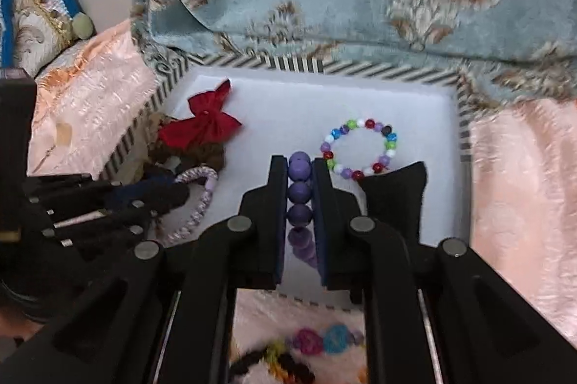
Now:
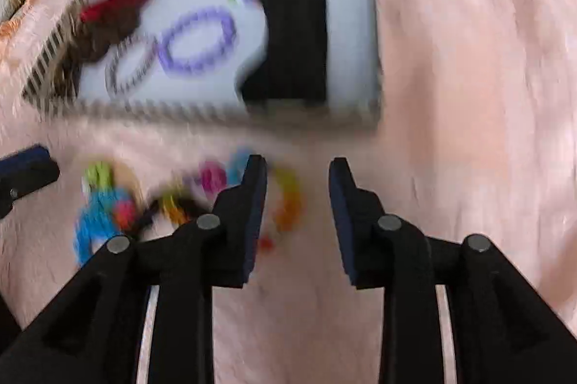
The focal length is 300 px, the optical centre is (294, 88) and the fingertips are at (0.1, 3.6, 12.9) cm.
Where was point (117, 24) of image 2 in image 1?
[201, 156]
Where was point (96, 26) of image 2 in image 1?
[178, 153]
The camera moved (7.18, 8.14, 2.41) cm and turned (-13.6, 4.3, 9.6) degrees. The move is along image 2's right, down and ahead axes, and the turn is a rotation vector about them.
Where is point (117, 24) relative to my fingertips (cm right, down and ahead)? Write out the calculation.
Match in image 1: (201, 156)
Lens distortion: too large to triangulate
Depth by eye ≈ 24.5 cm
Right of the camera ≈ -16.9 cm
Down from the camera ≈ -6.1 cm
From the fingertips = (right, down, depth) − fingertips = (-16.9, -6.1, 24.5) − (0.1, 3.6, 12.9) = (-17.0, -9.7, 11.6) cm
Between the fingers? no
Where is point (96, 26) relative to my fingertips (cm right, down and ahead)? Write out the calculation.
Match in image 1: (178, 153)
Lens distortion: too large to triangulate
Depth by eye ≈ 25.2 cm
Right of the camera ≈ -20.2 cm
Down from the camera ≈ -6.3 cm
From the fingertips = (right, down, depth) − fingertips = (-20.2, -6.3, 25.2) − (0.1, 3.6, 12.9) = (-20.3, -9.9, 12.3) cm
Between the fingers? no
